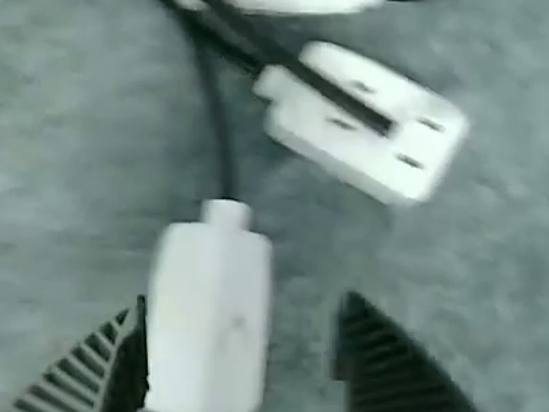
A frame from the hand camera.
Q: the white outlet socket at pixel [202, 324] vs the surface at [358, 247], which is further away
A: The surface at [358, 247], it's more distant.
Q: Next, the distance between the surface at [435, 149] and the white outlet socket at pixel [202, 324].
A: roughly 7.9cm
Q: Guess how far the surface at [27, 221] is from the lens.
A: Depth: 17.3cm.
